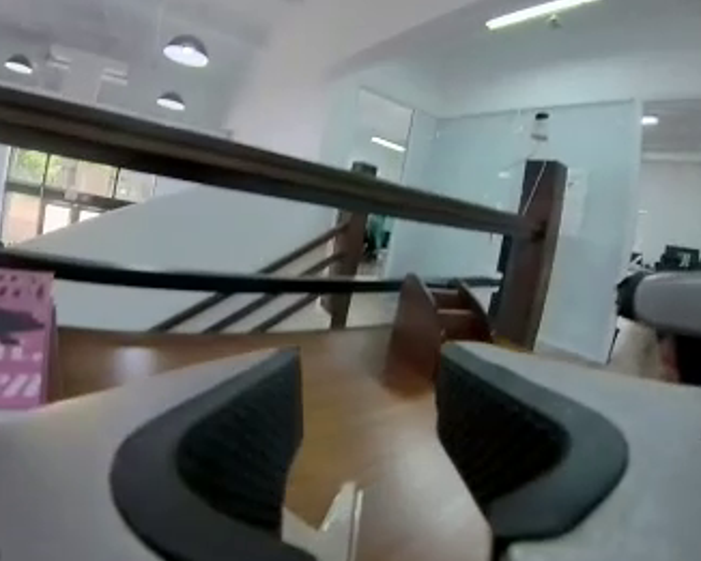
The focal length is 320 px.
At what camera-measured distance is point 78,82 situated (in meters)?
4.299

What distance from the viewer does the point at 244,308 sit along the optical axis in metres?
2.120

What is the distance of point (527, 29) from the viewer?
9.117 feet

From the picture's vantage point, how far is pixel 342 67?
9.020ft

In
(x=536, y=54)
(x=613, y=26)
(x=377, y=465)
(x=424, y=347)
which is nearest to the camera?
(x=377, y=465)

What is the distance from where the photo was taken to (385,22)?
202.0cm

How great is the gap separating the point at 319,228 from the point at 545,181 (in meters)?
1.633

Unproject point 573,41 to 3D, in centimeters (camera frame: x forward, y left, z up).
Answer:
(243.3, -248.3, 248.8)

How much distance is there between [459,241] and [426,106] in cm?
199.7

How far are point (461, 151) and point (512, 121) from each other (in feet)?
2.679

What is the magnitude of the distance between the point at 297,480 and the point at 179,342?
0.266m

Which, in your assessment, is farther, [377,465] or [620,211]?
[620,211]

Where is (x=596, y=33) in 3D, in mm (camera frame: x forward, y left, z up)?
(2200, -2647, 2461)

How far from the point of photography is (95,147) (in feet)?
1.213

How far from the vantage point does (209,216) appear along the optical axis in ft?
6.425

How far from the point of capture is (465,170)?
3867 mm

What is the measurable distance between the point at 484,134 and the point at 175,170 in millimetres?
4068

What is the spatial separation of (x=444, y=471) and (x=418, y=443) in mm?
45

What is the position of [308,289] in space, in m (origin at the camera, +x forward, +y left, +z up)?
(0.690, 0.088, -0.019)

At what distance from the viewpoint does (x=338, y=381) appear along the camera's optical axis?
0.442 m

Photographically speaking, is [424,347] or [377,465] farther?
[424,347]

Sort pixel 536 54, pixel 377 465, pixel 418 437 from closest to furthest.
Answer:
pixel 377 465, pixel 418 437, pixel 536 54

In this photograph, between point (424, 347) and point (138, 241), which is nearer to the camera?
point (424, 347)
